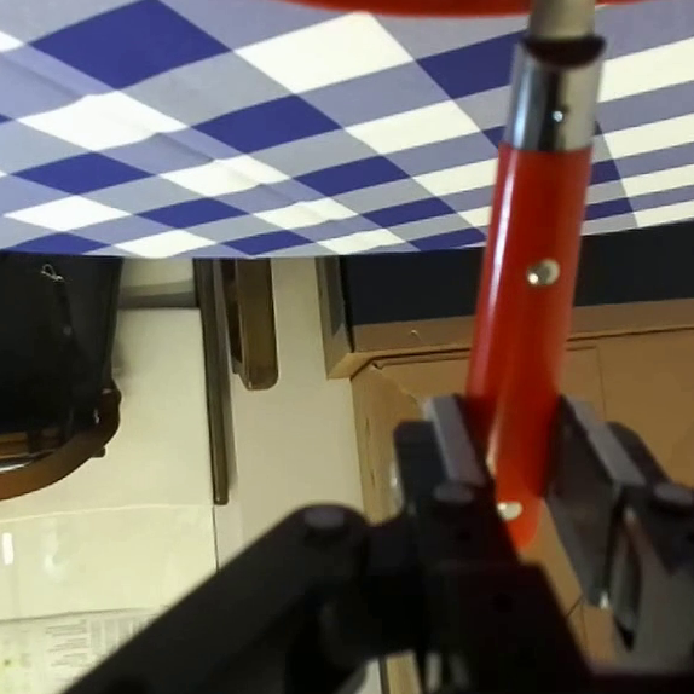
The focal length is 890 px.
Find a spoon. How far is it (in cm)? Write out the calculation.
Pixel: (532, 237)
Endpoints: (490, 223), (580, 236)
Span in the image = sqrt((580 - 490)^2 + (236 - 223)^2) = 91 px
Physical span ≈ 1.4 cm
Depth = focal length * physical span / span in the image = 890 * 1.4 / 91 = 13.7 cm
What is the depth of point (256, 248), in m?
0.539
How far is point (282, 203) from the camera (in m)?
0.448
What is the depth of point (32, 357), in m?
1.109
